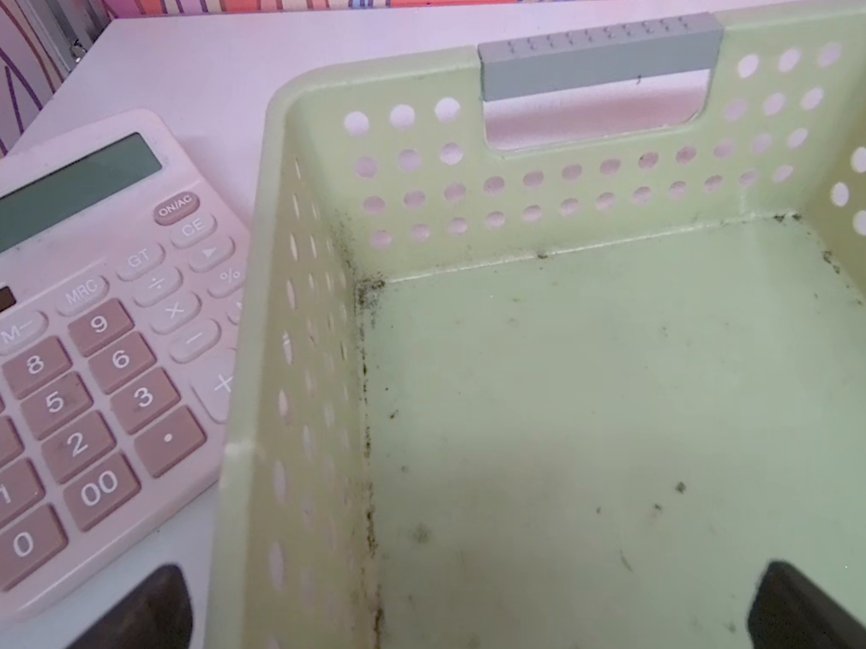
> If the pale green basket at (839,330) must end up exactly halfway across the photo, which way does it travel, right or left?
left
> In a left-right flipped copy of this image, is the gripper to the right or left of the pink calculator?
left
